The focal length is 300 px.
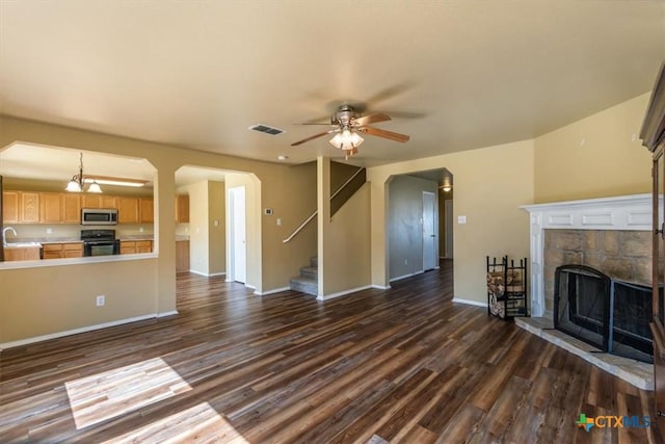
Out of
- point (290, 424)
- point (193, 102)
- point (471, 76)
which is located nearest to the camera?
point (290, 424)

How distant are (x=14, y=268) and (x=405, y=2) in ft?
14.8

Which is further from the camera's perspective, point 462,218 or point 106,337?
point 462,218

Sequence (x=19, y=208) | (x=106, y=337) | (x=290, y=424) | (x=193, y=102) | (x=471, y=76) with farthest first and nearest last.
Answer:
1. (x=19, y=208)
2. (x=106, y=337)
3. (x=193, y=102)
4. (x=471, y=76)
5. (x=290, y=424)

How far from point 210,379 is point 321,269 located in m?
2.78

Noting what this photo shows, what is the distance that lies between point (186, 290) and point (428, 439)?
207 inches

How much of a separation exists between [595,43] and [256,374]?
3.46 m

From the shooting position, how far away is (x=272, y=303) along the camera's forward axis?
4.88m

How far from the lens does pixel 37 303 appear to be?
11.1 feet

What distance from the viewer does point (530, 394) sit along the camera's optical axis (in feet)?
7.39

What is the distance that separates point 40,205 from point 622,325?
9697mm

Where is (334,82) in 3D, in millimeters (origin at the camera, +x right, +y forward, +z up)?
(12, 2400, 1116)

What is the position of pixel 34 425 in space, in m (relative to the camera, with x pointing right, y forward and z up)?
(-1.94, 1.96, -1.33)

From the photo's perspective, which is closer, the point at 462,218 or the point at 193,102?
the point at 193,102

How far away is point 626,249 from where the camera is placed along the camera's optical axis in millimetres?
2787

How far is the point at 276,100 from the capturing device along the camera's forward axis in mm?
2754

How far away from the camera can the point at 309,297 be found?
17.1ft

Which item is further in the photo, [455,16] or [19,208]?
[19,208]

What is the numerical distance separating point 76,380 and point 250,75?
9.48 feet

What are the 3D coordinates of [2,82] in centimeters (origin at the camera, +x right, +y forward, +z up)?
(-258, 234, 109)

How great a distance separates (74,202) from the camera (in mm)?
6816

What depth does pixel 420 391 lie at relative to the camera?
7.59 feet

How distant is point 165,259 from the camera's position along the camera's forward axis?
4270 millimetres
